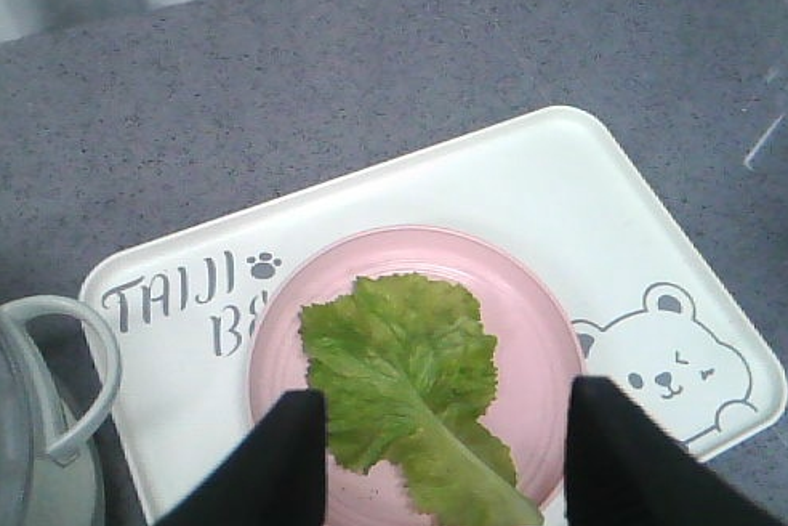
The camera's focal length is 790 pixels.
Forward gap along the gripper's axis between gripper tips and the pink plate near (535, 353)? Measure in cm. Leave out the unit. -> 33.2
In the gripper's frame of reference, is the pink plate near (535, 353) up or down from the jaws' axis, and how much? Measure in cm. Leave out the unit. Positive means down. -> 17.8
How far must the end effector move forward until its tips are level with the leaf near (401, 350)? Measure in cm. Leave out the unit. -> 30.4
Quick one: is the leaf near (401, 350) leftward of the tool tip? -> yes
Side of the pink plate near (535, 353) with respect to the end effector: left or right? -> right
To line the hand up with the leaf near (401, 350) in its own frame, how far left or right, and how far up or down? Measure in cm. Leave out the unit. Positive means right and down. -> [-1.9, 16.0]
